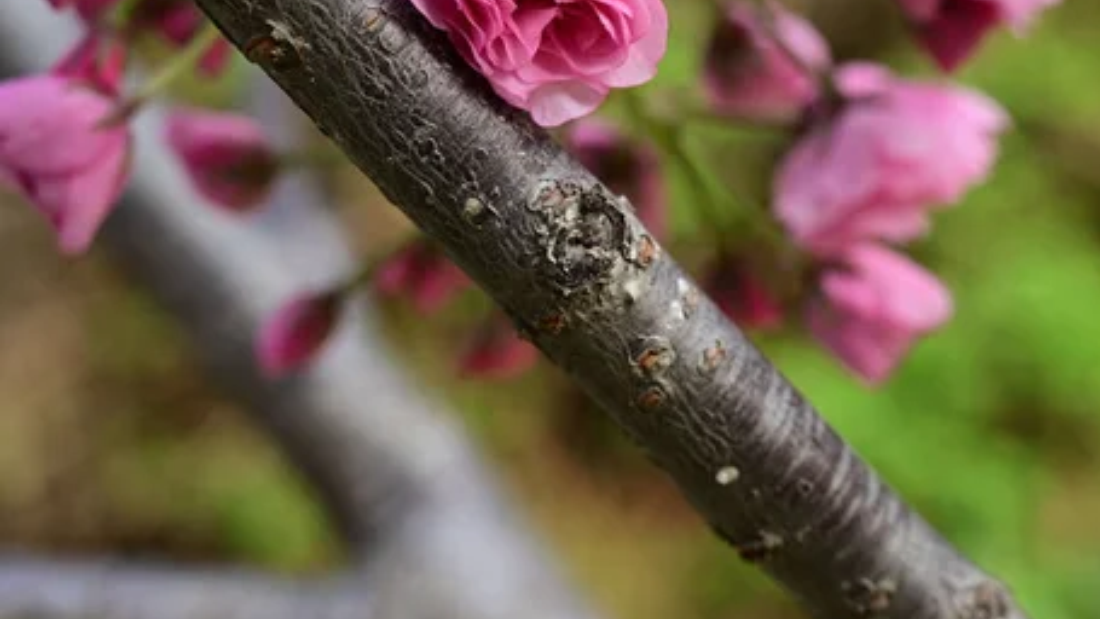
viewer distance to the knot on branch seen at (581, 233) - 27.4 centimeters
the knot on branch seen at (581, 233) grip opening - 1.1 centimeters
